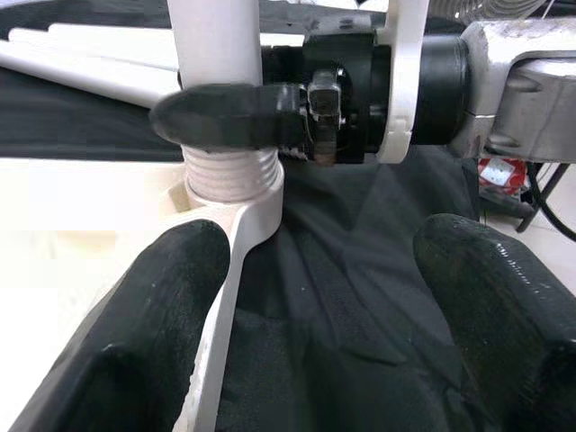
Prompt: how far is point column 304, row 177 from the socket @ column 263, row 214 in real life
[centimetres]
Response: ~6.2 cm.

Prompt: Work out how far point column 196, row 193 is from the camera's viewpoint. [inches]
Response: ~7.6 in.

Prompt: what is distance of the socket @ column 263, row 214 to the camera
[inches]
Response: ~7.7 in.

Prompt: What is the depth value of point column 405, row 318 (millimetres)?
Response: ~169 mm.

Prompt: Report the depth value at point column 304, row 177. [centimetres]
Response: ~24.7 cm.

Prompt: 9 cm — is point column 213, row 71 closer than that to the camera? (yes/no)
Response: No.

